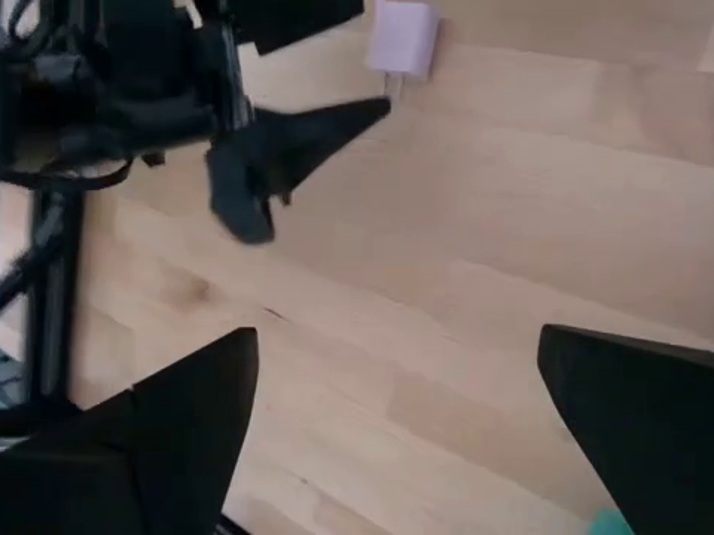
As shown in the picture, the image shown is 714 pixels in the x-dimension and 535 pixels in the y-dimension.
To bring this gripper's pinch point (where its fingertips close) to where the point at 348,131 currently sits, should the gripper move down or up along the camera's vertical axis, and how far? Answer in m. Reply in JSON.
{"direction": "up", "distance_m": 0.090}

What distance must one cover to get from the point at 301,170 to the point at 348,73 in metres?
0.147

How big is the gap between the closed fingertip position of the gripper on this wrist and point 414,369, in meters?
0.267

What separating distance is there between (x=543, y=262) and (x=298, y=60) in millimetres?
247

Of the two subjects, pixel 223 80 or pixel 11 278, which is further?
pixel 11 278

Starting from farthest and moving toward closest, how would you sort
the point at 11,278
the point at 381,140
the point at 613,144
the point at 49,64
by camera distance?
the point at 11,278 → the point at 381,140 → the point at 613,144 → the point at 49,64

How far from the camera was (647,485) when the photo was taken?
7.5 cm

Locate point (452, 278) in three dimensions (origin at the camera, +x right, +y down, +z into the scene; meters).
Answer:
(0.069, 0.008, 0.344)

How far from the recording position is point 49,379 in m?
0.594

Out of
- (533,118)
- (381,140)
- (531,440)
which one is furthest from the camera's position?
(381,140)

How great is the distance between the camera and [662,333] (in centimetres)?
28.4

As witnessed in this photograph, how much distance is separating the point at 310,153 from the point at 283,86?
171mm

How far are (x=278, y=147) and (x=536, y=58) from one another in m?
0.177

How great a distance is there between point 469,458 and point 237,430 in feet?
0.990

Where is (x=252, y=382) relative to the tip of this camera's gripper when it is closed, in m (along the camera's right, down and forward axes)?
(-0.034, 0.006, -0.006)

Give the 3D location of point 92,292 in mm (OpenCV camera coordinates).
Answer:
(-307, 28, 559)

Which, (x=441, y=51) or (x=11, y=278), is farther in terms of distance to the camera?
(x=11, y=278)

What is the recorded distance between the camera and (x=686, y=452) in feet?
0.221

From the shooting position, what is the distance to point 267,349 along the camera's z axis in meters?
0.438

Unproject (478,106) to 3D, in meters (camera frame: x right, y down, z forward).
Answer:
(0.081, -0.108, 0.322)

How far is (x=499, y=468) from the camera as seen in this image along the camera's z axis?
34.3 cm

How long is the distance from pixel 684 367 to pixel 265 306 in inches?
15.05

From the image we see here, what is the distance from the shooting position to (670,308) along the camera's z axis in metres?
0.281

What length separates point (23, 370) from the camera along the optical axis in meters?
0.616

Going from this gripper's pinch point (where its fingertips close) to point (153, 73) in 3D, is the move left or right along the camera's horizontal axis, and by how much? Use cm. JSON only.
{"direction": "left", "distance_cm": 10.8}

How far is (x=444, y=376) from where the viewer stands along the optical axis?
0.356 meters

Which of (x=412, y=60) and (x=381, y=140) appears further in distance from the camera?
(x=381, y=140)
